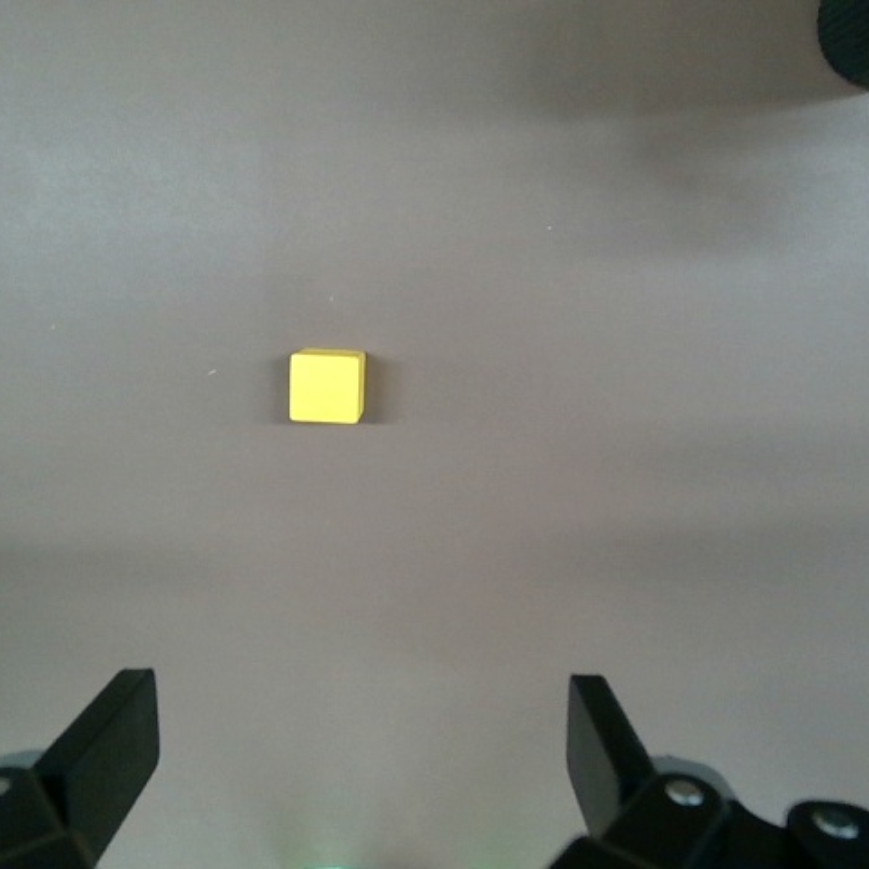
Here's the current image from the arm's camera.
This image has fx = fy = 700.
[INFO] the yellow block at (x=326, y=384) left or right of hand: Left.
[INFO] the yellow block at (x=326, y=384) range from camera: 512 mm.
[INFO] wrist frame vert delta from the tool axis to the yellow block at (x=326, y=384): Up 57 mm.
